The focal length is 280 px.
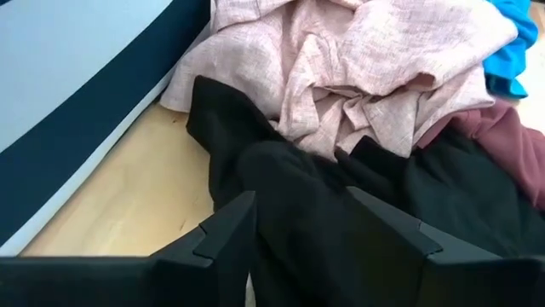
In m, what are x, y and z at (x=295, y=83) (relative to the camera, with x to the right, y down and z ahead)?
(0.018, -0.063, 0.240)

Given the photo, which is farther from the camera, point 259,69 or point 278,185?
point 259,69

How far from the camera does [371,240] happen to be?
0.079 m

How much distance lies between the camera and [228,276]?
6.9cm

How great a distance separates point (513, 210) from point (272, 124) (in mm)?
179

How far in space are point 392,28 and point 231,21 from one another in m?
0.151

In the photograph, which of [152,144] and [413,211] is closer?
[413,211]

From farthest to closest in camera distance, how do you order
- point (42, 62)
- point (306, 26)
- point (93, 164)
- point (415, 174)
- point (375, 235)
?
point (306, 26), point (93, 164), point (415, 174), point (42, 62), point (375, 235)

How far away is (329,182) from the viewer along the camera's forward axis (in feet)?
0.691

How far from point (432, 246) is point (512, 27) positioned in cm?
26.7

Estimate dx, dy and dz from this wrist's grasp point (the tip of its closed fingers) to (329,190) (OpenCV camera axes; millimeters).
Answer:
(26, 3, 72)

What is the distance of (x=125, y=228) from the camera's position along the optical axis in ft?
0.719

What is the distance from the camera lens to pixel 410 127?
0.706 feet

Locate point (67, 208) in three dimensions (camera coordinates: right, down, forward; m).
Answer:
(-0.170, 0.043, 0.223)

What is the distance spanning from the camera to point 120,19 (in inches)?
7.49

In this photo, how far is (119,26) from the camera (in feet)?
0.628

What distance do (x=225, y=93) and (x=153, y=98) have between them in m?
0.087

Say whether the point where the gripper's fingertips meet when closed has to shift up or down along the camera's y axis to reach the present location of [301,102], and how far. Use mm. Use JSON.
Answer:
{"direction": "up", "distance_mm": 66}

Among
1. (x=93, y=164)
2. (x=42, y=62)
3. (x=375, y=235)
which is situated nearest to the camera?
(x=375, y=235)

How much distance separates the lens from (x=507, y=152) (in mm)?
187

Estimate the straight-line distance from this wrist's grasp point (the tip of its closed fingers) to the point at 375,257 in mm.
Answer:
38

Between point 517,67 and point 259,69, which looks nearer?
point 259,69

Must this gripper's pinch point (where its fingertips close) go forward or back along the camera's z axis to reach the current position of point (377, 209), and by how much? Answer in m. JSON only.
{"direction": "back", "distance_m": 0.025}

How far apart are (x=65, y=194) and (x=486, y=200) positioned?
0.304 m

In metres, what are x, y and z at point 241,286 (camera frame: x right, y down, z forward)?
(-0.010, 0.040, 0.084)

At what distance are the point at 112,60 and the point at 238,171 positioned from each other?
12.2 centimetres

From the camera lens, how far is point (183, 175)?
24.8 cm
